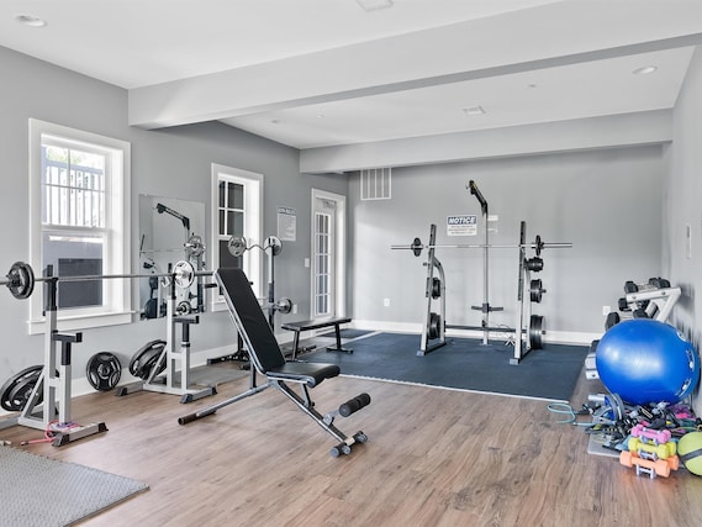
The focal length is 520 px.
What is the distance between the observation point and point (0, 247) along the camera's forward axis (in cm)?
364

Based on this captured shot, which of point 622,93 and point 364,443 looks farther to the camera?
point 622,93

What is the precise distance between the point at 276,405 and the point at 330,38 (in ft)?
8.71

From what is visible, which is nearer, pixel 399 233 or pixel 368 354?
pixel 368 354

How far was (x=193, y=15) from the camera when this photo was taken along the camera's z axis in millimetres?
3205

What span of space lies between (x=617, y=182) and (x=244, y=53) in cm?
495

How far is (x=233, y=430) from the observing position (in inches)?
133

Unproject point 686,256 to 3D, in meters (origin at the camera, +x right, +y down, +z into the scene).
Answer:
(2.59, -0.06, 4.06)

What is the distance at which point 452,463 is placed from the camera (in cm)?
286

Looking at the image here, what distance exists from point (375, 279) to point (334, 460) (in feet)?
17.2

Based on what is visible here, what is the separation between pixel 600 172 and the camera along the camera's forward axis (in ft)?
21.8

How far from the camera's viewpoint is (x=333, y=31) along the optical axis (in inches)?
135

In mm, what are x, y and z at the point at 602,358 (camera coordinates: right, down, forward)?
(1615, 610, 3373)

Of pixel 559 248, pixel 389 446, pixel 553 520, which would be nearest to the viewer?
pixel 553 520

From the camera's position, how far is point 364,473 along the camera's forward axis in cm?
272

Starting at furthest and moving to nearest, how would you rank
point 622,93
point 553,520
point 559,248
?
point 559,248
point 622,93
point 553,520

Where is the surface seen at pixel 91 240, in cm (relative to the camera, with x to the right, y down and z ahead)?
(-217, -20, 436)

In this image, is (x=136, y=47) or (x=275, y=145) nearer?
(x=136, y=47)

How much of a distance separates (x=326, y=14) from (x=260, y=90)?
0.98m

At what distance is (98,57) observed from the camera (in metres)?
3.86

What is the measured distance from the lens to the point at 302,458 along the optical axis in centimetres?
291

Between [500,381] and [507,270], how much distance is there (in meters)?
2.72

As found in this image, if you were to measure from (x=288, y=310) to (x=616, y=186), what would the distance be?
436 centimetres
